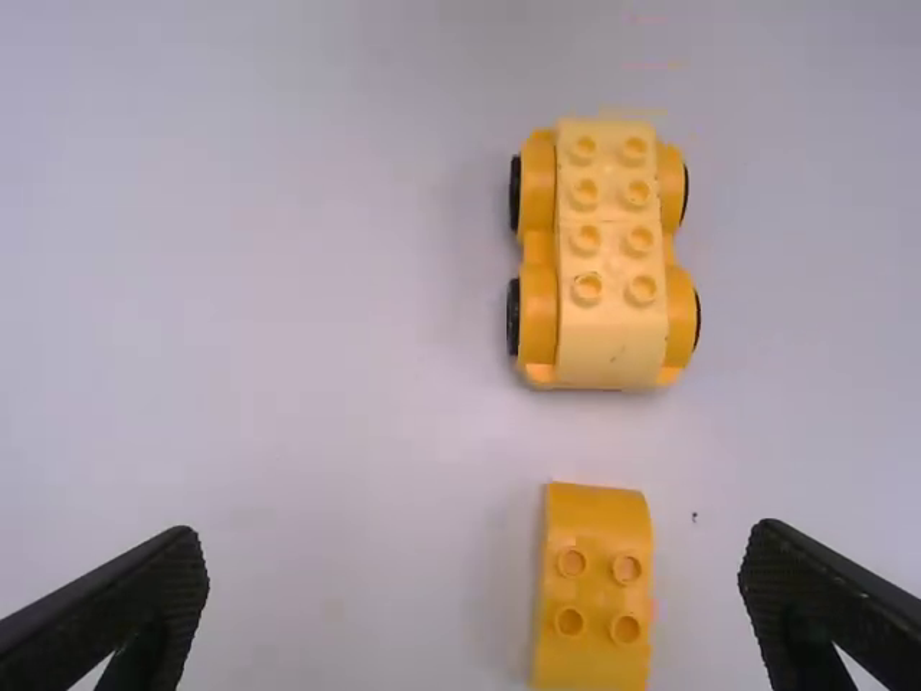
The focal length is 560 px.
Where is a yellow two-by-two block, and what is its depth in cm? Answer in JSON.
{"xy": [602, 310], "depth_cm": 16.7}
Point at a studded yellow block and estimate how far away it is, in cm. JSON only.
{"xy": [593, 622], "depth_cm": 16.0}
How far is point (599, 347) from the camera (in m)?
0.168
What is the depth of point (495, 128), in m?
0.230
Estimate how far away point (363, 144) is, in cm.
22.9
